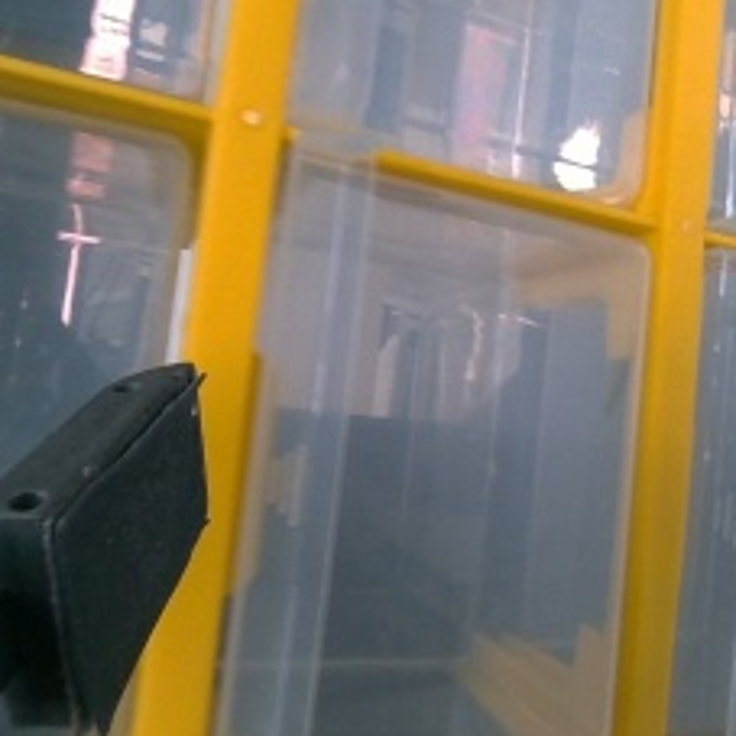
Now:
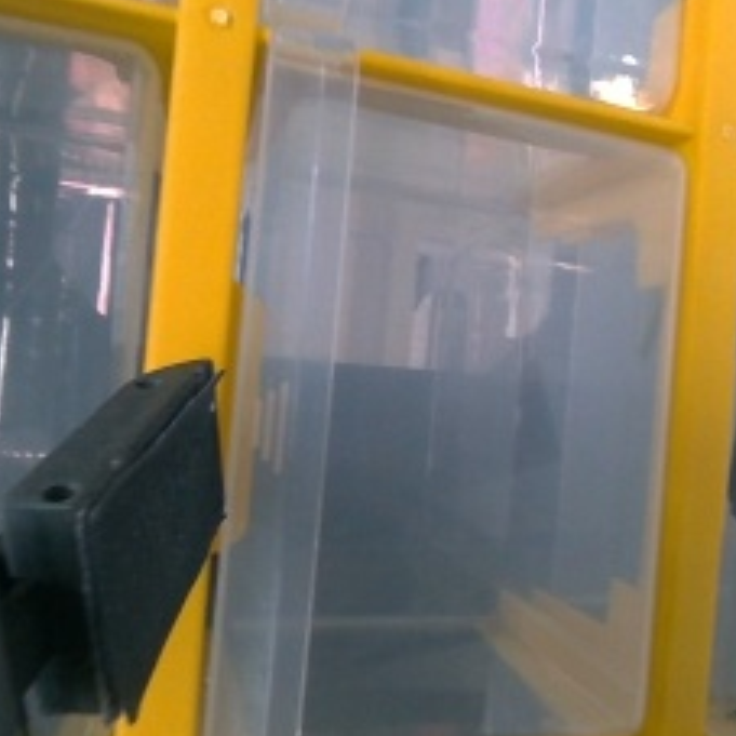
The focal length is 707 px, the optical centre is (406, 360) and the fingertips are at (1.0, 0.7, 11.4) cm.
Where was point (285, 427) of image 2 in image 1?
[301, 485]
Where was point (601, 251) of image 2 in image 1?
[571, 321]
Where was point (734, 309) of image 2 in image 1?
[691, 379]
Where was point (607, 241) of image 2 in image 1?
[578, 313]
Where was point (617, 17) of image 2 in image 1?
[588, 122]
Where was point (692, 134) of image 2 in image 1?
[656, 226]
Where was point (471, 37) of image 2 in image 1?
[452, 134]
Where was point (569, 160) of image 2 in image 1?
[545, 243]
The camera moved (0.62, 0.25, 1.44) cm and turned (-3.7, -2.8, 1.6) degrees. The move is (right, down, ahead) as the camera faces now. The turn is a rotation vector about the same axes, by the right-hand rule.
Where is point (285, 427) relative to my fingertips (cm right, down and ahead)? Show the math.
Same point in image 1: (301, 485)
Lens distortion: small
Without the rotation = (301, 485) rotated by (3.7, 2.8, -1.6) degrees = (340, 440)
Disparity in x = 340 − 285 = 55 px
Pixels from centre = 340 − 406 = -66 px
Depth = (focal length × move right − pixels from centre × move ahead) / disparity = (707 × 0.62 − (-66) × 1.44) / 55 = (438.34 − (-95.04)) / 55 = 533.38 / 55 = 9.7 cm
Right of the camera = (x − centre x) × depth / focal length = (285 − 406) × 9.7 / 707 = -1.7 cm
Down from the camera = (y − centre y) × depth / focal length = (427 − 360) × 9.7 / 707 = 0.9 cm
From the fingertips = (right, down, depth) − fingertips = (-1.7, 0.9, 9.7) − (1.0, 0.7, 11.4) = (-2.7, 0.2, -1.7) cm
Between the fingers? maybe
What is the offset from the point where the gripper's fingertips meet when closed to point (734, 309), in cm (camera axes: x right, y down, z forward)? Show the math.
Same point in image 1: (691, 379)
Lens distortion: small
Without the rotation = (691, 379) rotated by (3.7, 2.8, -1.6) degrees = (732, 325)
Disparity in y = 325 − 309 = 16 px
Pixels from centre = 325 − 360 = -35 px
Depth = (focal length × move down − pixels from centre × move ahead) / disparity = (707 × 0.25 − (-35) × 1.44) / 16 = (176.75 − (-50.4)) / 16 = 227.15 / 16 = 14.2 cm
Right of the camera = (x − centre x) × depth / focal length = (734 − 406) × 14.2 / 707 = 6.6 cm
Down from the camera = (y − centre y) × depth / focal length = (309 − 360) × 14.2 / 707 = -1.0 cm
From the fingertips = (right, down, depth) − fingertips = (6.6, -1.0, 14.2) − (1.0, 0.7, 11.4) = (5.6, -1.7, 2.8) cm
Between the fingers? no
